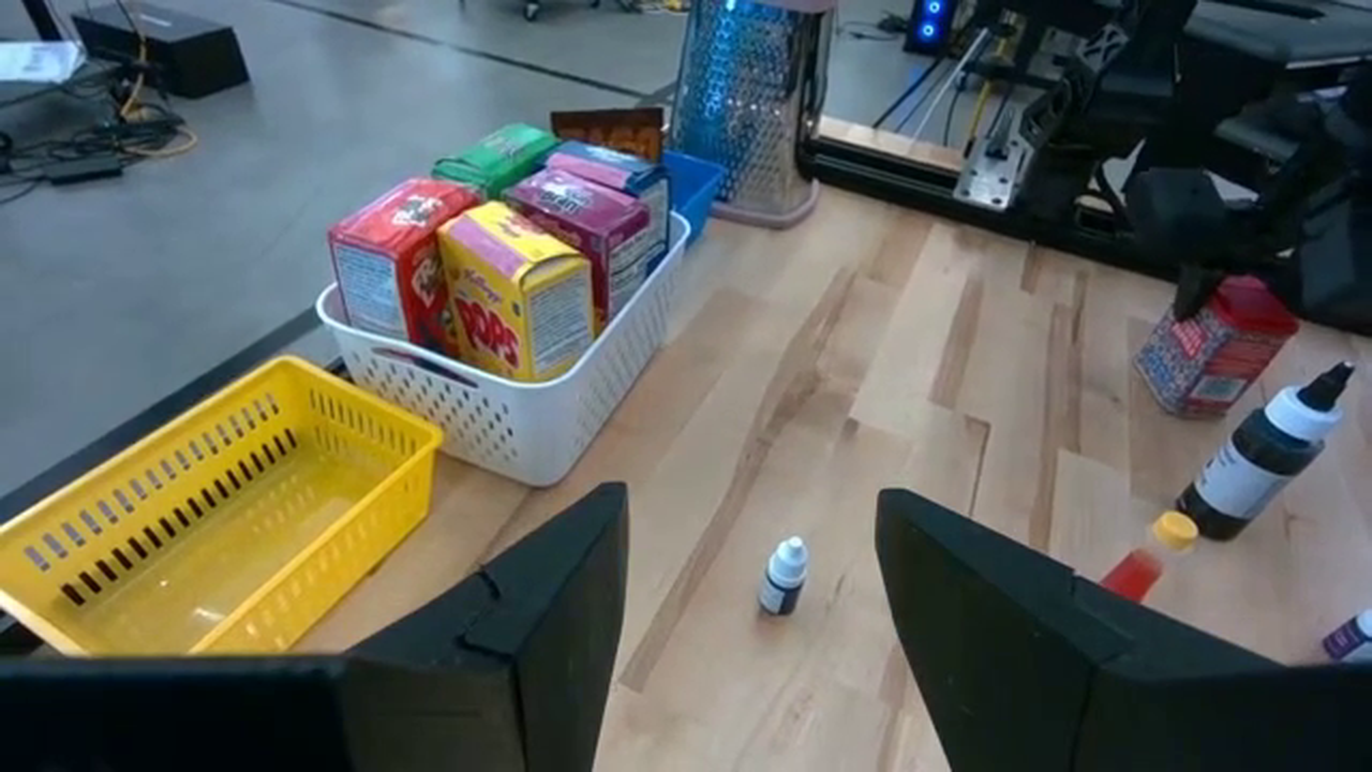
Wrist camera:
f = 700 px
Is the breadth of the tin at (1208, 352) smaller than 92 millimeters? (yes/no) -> Yes
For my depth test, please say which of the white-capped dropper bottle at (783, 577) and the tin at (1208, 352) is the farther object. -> The tin is further.
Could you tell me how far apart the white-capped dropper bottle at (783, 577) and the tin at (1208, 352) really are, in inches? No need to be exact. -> I get 14 inches.
